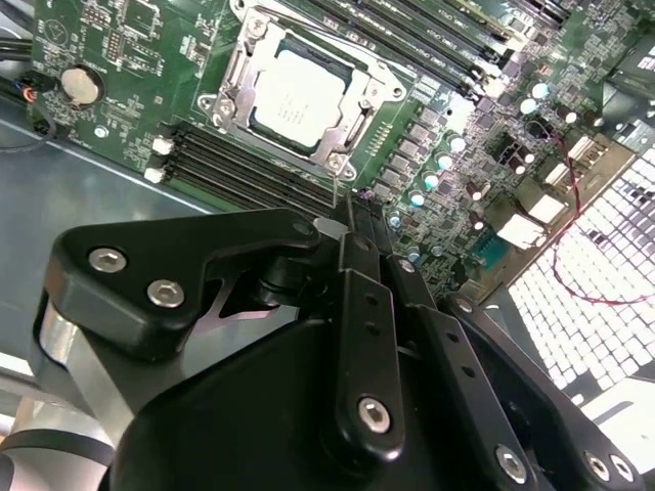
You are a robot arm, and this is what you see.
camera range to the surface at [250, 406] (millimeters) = 64
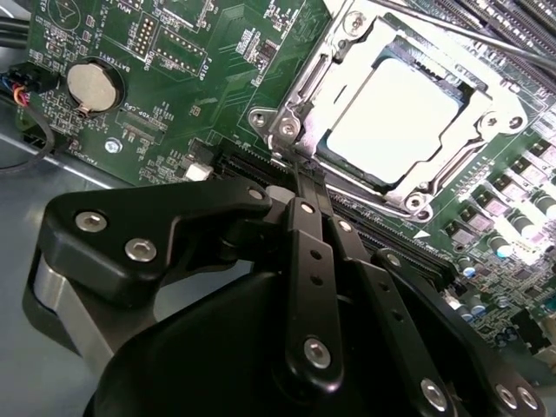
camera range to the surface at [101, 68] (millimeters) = 136
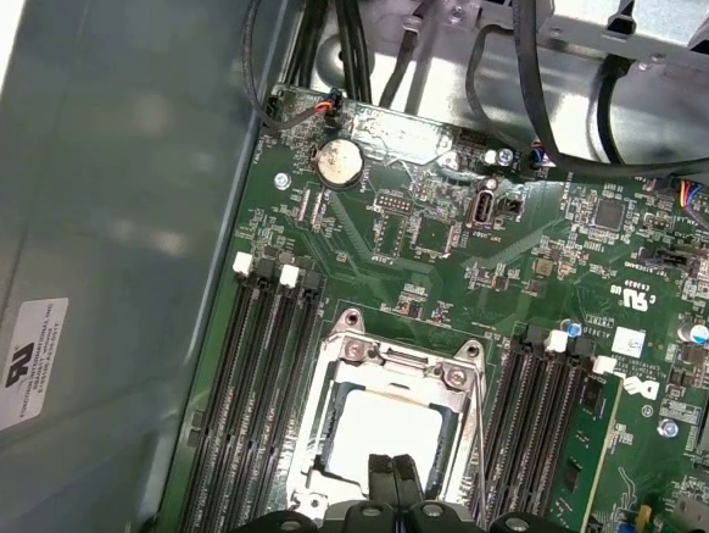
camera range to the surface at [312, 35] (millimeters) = 237
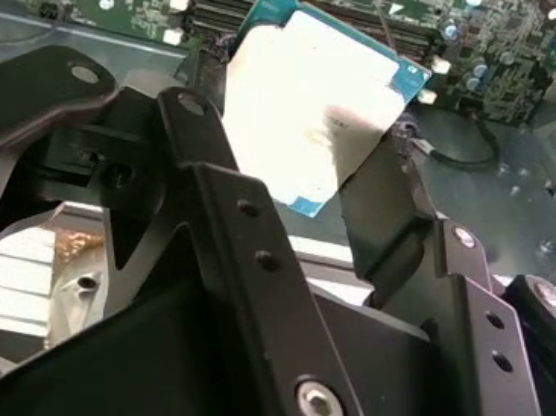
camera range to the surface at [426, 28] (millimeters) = 330
